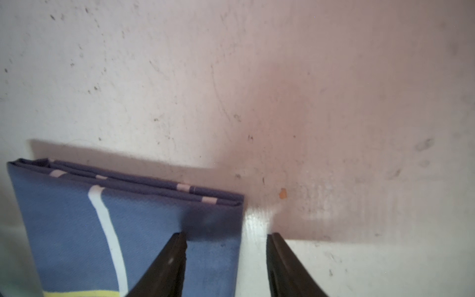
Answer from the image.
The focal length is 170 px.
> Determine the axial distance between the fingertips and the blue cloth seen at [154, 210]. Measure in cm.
0.8 centimetres.
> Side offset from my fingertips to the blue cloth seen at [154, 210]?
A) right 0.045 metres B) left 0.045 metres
B) left 0.045 metres
